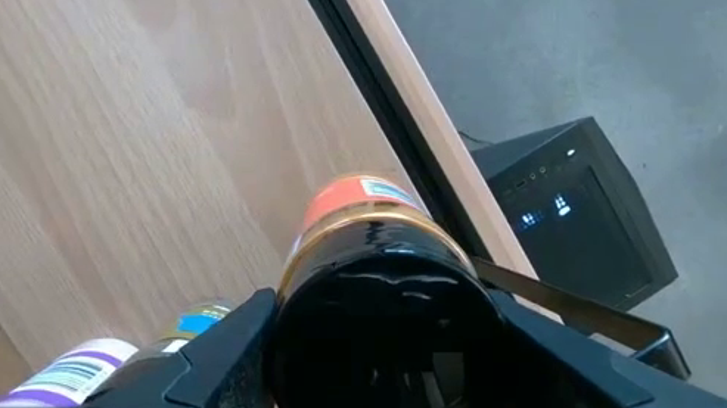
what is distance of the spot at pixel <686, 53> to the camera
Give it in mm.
Its depth is about 1158 millimeters.
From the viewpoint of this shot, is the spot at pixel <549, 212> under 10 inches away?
No
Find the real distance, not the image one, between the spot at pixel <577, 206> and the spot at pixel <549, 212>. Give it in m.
roughly 0.036 meters
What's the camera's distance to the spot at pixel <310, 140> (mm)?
Roughly 222 millimeters.
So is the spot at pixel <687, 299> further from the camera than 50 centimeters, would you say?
Yes
